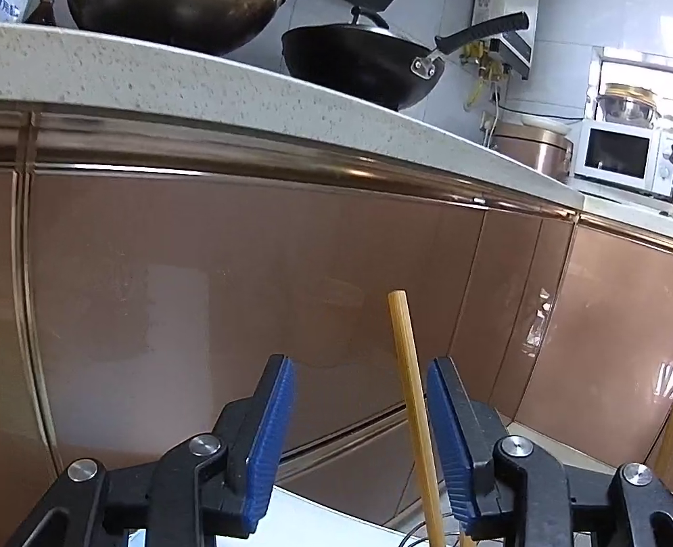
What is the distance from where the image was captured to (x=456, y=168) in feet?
1.601

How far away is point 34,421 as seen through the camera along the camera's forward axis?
24.1cm

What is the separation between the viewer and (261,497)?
0.074m

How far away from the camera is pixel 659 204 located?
3.908ft

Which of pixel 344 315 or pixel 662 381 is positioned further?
pixel 662 381

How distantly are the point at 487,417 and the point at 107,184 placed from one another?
0.256m

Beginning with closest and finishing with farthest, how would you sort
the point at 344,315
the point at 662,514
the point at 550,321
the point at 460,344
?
1. the point at 662,514
2. the point at 344,315
3. the point at 460,344
4. the point at 550,321

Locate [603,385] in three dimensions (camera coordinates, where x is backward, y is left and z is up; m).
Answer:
(-0.963, -0.738, -0.322)

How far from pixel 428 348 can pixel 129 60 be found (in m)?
0.525

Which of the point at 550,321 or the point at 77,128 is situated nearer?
the point at 77,128

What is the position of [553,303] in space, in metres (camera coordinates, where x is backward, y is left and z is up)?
(-1.060, -0.607, -0.089)

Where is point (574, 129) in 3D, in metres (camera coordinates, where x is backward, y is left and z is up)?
(-1.425, -0.963, 0.580)

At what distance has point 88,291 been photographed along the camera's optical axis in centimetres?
25.2

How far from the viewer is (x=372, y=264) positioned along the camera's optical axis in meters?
0.447

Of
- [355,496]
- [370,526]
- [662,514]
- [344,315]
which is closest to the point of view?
[662,514]

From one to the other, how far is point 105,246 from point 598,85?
1838 millimetres

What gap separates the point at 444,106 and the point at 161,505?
1.520 metres

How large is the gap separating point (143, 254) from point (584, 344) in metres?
1.124

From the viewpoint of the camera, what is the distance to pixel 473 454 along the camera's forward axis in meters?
0.074

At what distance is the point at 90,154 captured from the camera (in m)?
0.224

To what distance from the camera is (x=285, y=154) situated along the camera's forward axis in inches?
12.77

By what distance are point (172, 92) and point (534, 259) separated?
79.0 centimetres
